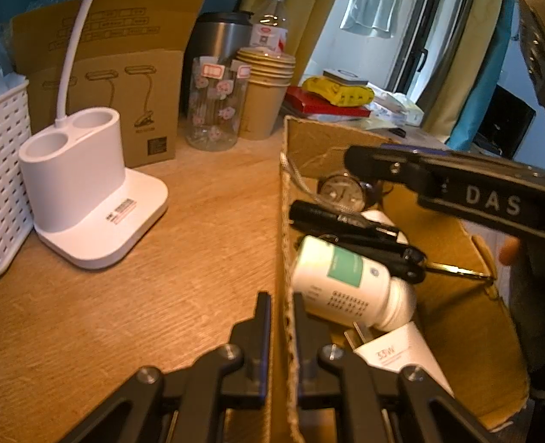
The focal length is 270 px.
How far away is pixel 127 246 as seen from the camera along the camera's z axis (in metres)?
0.161

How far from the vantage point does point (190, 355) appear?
125mm

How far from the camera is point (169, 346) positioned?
125 millimetres

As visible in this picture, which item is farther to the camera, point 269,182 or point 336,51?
point 336,51

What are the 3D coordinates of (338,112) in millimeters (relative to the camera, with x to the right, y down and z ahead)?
(118, -199, 439)

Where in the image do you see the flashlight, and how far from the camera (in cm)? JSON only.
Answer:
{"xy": [338, 220], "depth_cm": 18.5}

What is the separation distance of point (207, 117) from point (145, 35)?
0.388 feet

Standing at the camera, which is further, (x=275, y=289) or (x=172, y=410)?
(x=275, y=289)

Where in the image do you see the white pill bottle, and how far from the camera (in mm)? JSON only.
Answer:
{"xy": [347, 287], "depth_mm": 130}

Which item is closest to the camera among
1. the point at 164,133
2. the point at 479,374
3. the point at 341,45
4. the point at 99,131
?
the point at 479,374

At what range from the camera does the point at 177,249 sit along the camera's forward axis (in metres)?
0.178

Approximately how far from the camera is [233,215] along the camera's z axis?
21.8 centimetres

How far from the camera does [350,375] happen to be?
64 mm

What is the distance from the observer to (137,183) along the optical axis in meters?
0.204

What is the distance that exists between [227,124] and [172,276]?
0.607 feet

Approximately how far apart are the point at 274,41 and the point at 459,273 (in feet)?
1.197

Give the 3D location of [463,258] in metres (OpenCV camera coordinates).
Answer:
(0.126, 0.022, 0.139)

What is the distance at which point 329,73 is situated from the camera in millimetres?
415

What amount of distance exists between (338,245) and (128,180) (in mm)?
179

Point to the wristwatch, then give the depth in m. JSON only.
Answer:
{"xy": [343, 192], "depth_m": 0.223}
